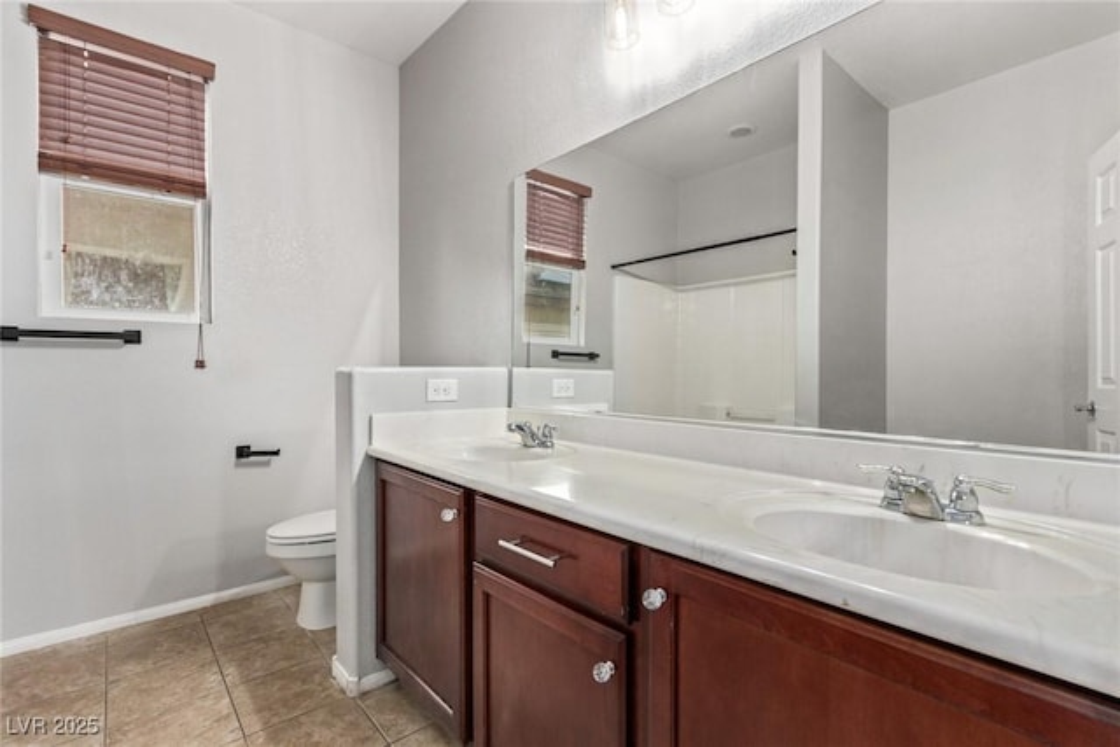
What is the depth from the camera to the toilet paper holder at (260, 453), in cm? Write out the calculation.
Opposite edges: (234, 453), (281, 450)
Actual size across the line of sight: about 22.1 cm
Size in pixels = sqrt((281 - 234)^2 + (453 - 450)^2) = 47 px
Focal length: about 540 px
Depth = focal length * actual size / size in pixels = 540 * 22.1 / 47 = 253.9 cm
